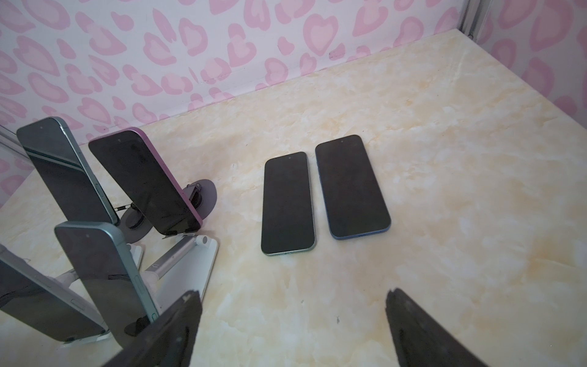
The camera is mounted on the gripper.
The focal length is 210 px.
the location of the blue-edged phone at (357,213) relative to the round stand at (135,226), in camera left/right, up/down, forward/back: 13.5 inches to the right, 1.3 inches up and 3.8 inches back
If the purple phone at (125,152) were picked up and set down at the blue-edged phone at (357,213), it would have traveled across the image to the right.
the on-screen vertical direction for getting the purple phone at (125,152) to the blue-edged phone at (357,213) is down
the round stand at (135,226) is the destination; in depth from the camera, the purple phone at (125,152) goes farther
